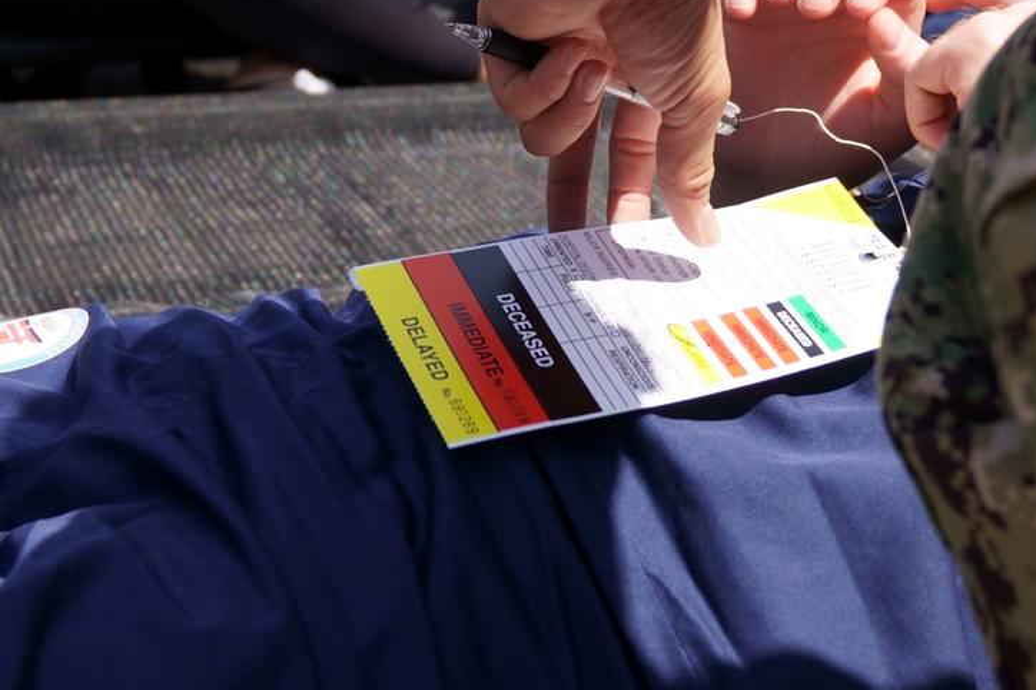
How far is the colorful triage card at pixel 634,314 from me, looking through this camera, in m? ~0.769 m
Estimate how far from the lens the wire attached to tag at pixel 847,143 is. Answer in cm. ~87.2 cm
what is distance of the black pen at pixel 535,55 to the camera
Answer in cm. ~77.7 cm
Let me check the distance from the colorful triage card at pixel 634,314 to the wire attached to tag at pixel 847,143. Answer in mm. ~149 mm
